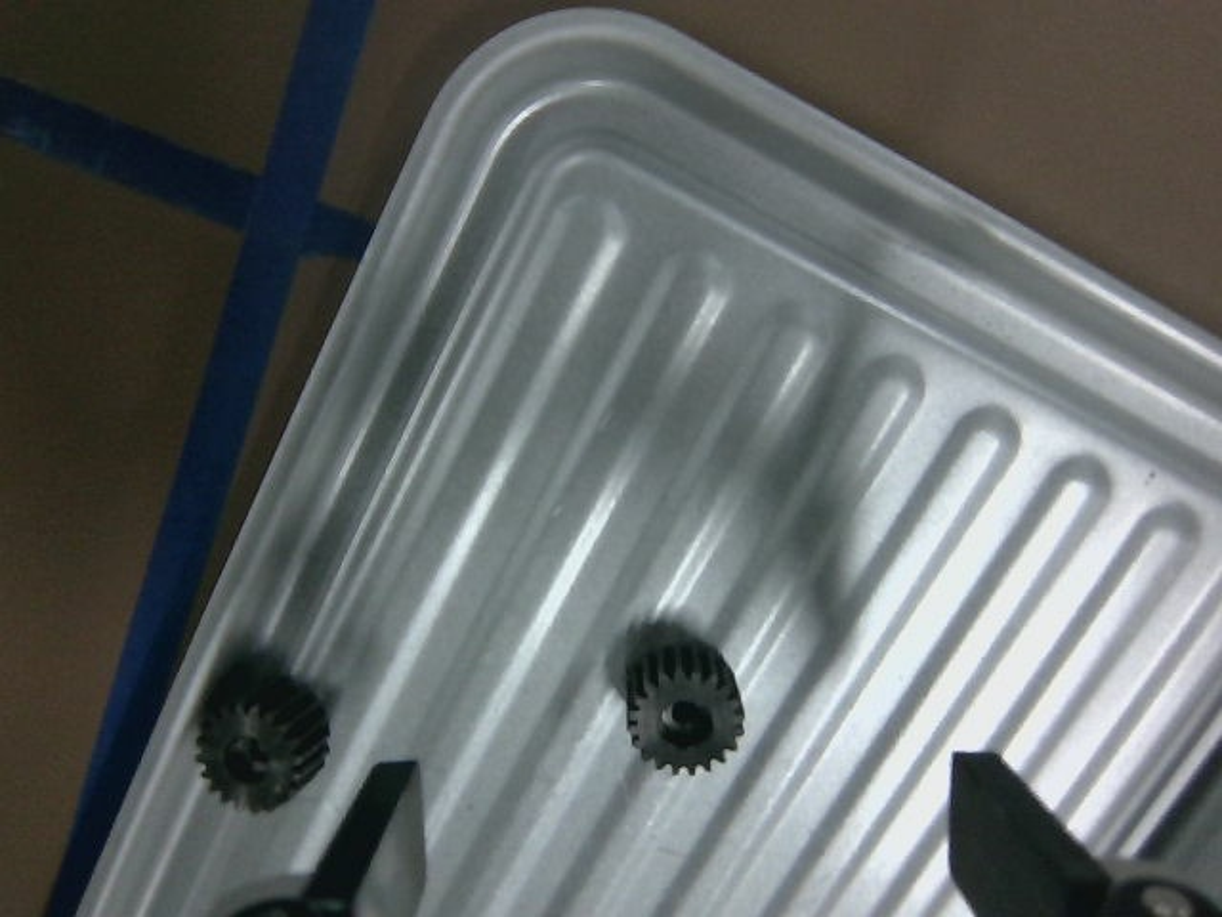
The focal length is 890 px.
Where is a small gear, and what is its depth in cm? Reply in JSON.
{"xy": [684, 705], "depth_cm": 16.4}
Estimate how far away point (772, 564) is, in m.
0.166
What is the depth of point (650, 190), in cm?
15.1
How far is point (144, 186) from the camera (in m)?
0.152
